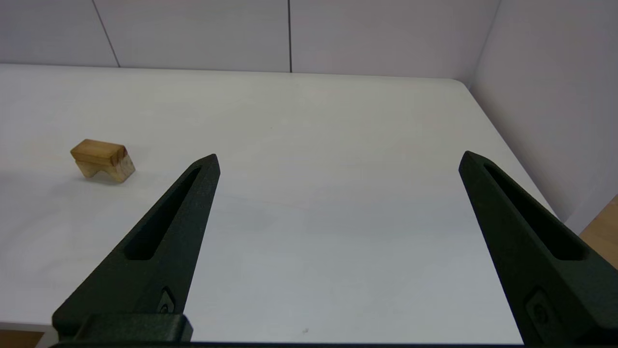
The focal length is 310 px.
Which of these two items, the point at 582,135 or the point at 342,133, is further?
the point at 342,133

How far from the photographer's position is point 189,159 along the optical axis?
0.456m

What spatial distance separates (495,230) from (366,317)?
0.673 feet

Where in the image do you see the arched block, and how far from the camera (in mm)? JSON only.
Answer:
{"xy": [102, 159], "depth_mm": 390}

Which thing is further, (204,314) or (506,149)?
(506,149)

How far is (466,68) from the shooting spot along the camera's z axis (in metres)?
0.655

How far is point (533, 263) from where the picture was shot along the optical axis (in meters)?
0.079

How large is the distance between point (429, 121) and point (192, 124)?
411 millimetres

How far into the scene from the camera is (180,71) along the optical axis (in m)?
0.712

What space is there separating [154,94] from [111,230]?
1.217ft

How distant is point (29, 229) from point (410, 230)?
0.429m

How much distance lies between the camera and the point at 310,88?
0.654 meters

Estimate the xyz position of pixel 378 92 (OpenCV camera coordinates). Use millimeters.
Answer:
(140, -171, 637)

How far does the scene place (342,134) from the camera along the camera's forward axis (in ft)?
1.671

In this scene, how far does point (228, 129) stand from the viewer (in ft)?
1.707

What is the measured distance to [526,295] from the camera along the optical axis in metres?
0.081

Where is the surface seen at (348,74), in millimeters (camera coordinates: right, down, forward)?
(85, -223, 684)

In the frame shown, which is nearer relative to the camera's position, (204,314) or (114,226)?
(204,314)
